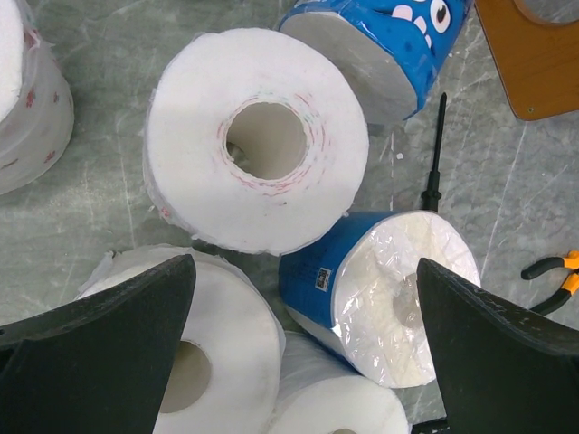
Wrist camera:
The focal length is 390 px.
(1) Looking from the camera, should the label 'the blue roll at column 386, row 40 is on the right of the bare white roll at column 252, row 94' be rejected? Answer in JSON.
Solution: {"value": "no"}
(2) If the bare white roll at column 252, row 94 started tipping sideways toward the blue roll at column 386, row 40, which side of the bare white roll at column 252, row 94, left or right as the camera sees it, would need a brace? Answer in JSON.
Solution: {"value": "right"}
